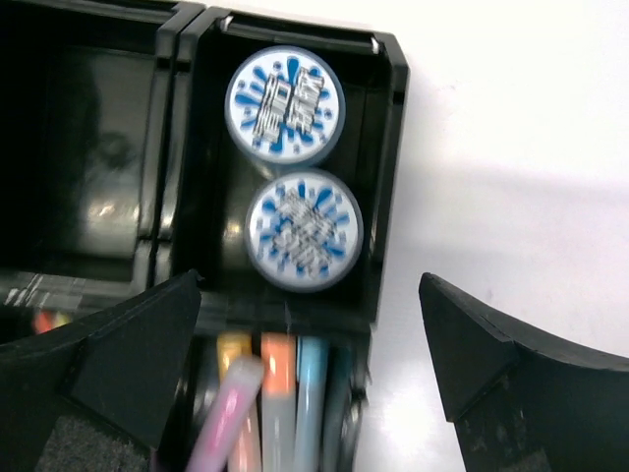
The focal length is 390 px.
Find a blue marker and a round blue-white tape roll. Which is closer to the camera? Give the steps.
Blue marker: pixel (313, 349), depth: about 26.7 cm
Round blue-white tape roll: pixel (305, 220), depth: about 21.2 cm
Comparison: 21.2 < 26.7
Closer: round blue-white tape roll
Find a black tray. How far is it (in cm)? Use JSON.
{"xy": [210, 182], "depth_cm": 25.6}
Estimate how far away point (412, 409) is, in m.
0.296
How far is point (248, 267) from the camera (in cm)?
28.1
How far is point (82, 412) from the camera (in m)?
0.078
